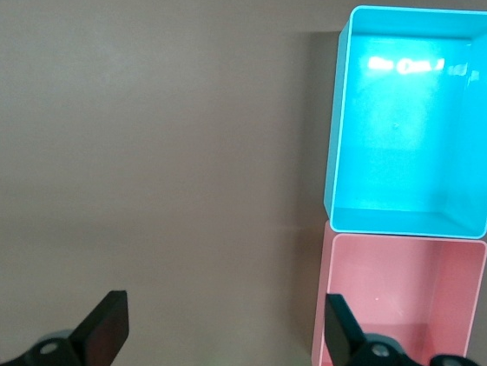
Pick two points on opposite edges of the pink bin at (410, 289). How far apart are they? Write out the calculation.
Physical size ≈ 24.8 cm
Edges: (318, 302), (472, 320)
Size in pixels = √((472 - 318)² + (320 - 302)²) = 155 px
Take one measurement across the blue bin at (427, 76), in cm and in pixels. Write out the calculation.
Physical size ≈ 32.5 cm
Edges: (414, 234), (434, 10)
Size in pixels = √((434 - 414)² + (234 - 10)²) = 225 px
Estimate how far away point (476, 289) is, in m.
0.530
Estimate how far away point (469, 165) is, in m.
0.541
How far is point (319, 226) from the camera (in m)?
0.613
